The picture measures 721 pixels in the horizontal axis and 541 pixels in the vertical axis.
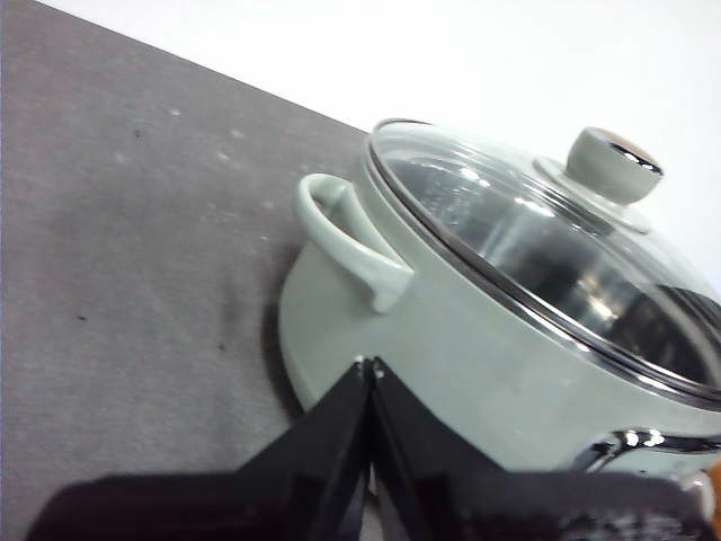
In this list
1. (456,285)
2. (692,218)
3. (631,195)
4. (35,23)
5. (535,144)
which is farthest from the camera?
(692,218)

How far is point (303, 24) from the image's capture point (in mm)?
689

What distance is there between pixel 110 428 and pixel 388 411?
0.17 m

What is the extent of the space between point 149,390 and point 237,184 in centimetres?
25.3

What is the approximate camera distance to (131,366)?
25.3 cm

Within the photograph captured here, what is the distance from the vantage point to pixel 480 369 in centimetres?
19.5

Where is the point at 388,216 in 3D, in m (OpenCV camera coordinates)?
(0.008, -0.023, 0.219)

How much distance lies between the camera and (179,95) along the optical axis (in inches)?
22.14

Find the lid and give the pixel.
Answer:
(540, 244)

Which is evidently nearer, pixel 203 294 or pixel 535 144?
pixel 203 294

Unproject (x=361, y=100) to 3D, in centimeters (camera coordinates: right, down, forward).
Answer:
(-1.2, -25.9, 77.9)

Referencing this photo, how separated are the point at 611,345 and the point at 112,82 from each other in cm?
51.6

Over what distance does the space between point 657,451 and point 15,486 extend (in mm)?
235

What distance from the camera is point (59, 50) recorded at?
50.9 cm

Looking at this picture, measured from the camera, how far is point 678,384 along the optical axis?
0.616ft

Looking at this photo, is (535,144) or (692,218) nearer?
(535,144)

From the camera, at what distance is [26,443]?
202 millimetres

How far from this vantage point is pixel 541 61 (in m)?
0.81
